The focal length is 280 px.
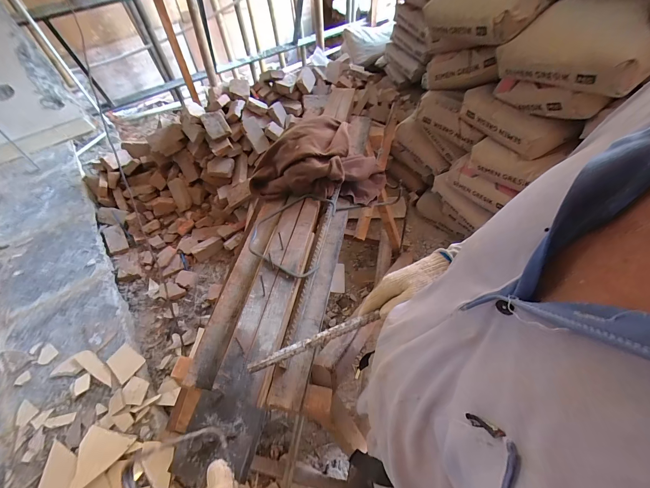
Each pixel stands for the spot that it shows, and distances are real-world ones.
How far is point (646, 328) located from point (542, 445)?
0.07 m

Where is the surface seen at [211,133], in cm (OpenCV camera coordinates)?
(-55.8, -54.5, 140.0)

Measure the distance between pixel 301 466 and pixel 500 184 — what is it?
1280 millimetres

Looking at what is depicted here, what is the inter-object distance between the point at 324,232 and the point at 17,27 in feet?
6.92

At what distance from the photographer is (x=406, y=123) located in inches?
56.16

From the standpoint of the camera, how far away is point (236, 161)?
153.2 centimetres

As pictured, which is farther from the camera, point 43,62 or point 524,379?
point 43,62

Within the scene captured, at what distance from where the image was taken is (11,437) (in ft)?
3.37

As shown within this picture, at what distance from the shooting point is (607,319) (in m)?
0.14

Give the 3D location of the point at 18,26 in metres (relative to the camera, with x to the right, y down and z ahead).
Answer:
(-1.587, -1.121, 1.471)

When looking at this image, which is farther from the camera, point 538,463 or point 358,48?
point 358,48

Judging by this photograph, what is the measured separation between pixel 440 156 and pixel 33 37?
7.806 ft

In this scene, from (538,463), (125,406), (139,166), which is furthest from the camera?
(139,166)

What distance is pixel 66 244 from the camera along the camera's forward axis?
1498 millimetres

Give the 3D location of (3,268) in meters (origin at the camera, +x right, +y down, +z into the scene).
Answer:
(-1.617, 0.123, 1.429)

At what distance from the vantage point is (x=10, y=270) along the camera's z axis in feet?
4.69

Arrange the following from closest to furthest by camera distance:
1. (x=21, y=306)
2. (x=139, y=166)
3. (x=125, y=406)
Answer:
(x=125, y=406) < (x=21, y=306) < (x=139, y=166)

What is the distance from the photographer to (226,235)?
1.51 meters

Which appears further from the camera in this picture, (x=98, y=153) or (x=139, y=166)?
(x=98, y=153)

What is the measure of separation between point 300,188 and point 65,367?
1280 mm

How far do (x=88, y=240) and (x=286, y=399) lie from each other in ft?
5.39

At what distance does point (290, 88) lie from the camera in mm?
1580

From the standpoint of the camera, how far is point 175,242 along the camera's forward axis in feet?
5.09
